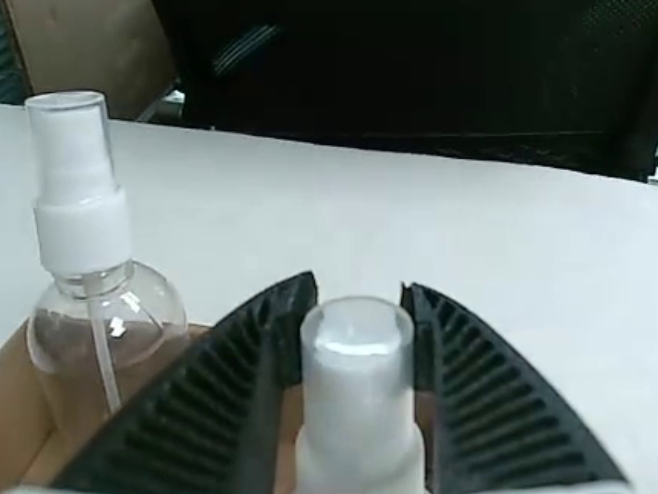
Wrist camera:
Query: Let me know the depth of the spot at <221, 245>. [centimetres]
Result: 35.4 centimetres
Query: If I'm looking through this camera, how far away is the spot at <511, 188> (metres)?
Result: 0.394 metres
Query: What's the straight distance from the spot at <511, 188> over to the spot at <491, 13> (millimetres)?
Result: 172 millimetres
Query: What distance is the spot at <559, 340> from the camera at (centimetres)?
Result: 30.2 centimetres
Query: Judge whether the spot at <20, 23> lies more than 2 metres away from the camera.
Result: No
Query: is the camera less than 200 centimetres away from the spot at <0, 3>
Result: Yes
